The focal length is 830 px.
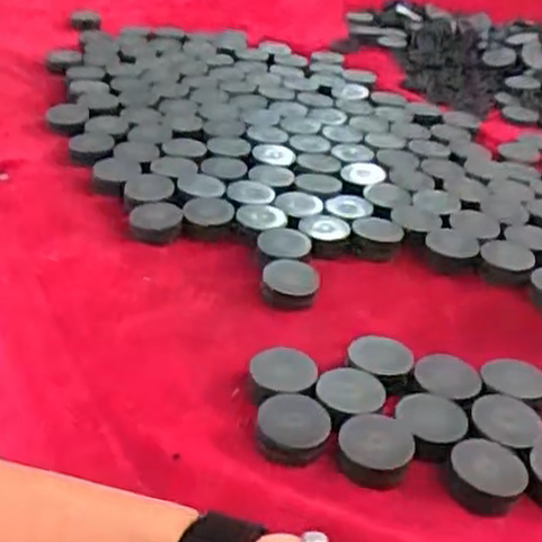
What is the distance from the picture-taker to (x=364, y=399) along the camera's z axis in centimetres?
39.6

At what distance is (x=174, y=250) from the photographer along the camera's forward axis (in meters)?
0.52

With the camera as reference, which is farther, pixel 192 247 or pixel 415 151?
pixel 415 151

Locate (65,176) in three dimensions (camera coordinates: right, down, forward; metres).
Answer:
(-0.146, -0.068, 0.588)

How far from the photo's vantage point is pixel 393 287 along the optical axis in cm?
49.3

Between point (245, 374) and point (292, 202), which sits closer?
point (245, 374)

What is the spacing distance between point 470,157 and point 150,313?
31.4cm

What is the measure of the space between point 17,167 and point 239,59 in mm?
311

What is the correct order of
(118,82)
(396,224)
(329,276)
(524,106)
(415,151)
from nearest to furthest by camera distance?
(329,276)
(396,224)
(415,151)
(118,82)
(524,106)

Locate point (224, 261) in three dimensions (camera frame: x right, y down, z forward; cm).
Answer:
(-2.8, -0.6, 51.0)

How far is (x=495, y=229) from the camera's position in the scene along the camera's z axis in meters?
0.57

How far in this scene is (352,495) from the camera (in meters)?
0.37

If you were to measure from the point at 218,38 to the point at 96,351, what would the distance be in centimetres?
48.6

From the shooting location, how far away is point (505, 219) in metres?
0.58

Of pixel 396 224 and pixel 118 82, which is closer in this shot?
pixel 396 224

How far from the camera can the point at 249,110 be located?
2.327 ft

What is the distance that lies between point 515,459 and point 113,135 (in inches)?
15.36

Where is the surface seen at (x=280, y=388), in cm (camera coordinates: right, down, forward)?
(0.4, 5.6, 40.3)

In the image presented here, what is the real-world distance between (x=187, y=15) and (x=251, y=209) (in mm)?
586

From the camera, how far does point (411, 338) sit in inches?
17.56

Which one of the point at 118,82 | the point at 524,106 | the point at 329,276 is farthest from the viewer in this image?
the point at 524,106

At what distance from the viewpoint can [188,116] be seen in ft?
2.25

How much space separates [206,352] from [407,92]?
45.3cm
